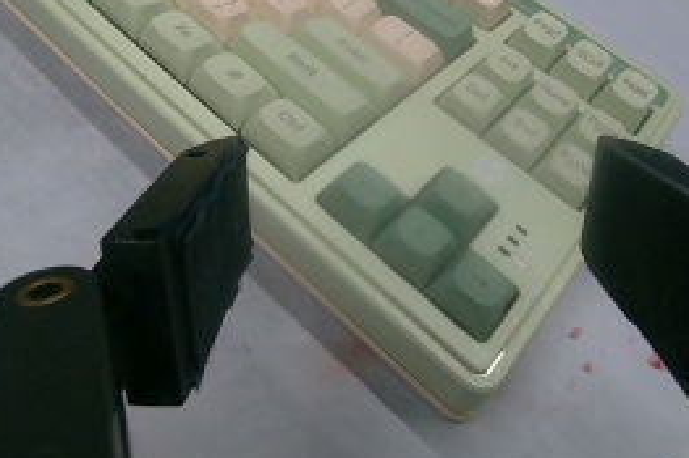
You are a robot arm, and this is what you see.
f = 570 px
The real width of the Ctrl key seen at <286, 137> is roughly 2 cm.
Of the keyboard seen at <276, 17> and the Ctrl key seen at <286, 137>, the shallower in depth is the Ctrl key.
